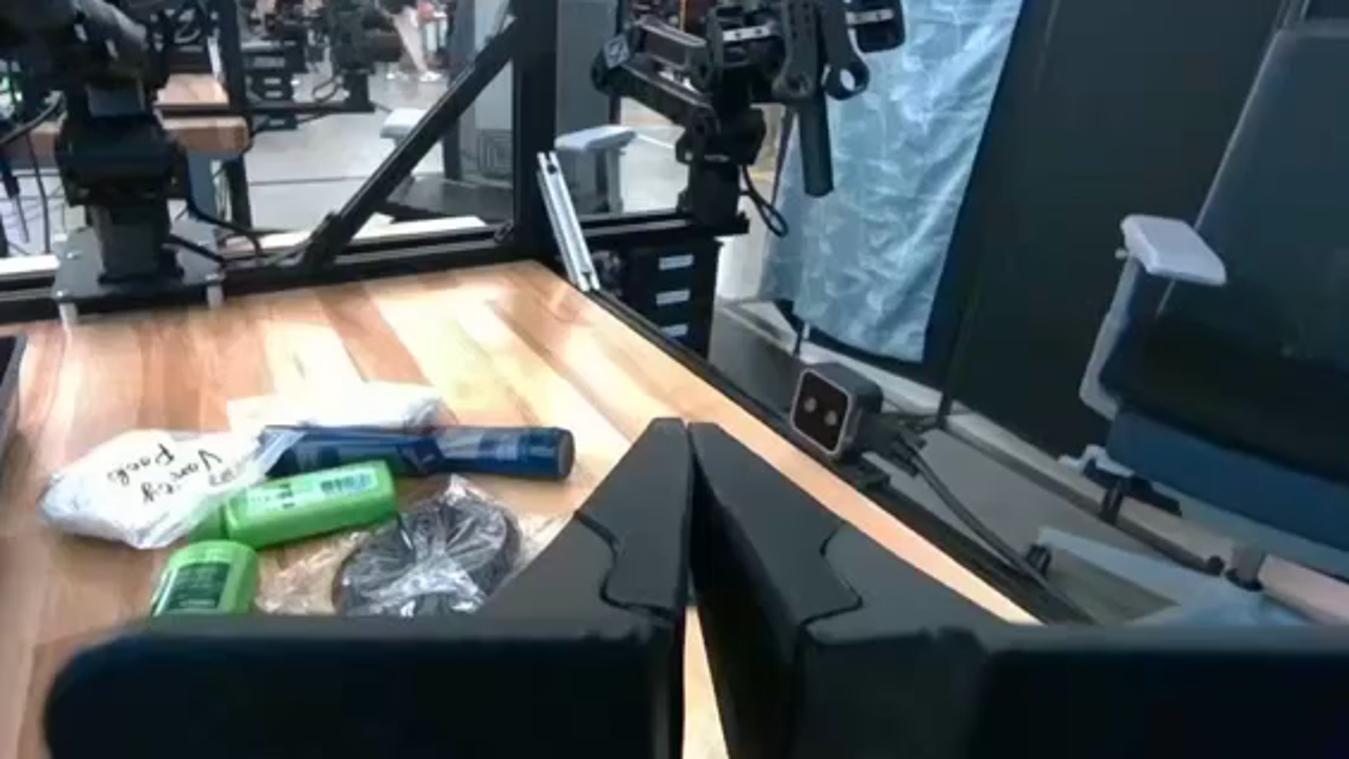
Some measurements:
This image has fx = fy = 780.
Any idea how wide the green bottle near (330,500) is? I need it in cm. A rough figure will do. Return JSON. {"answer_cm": 3}
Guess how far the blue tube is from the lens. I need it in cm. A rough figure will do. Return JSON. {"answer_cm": 44}
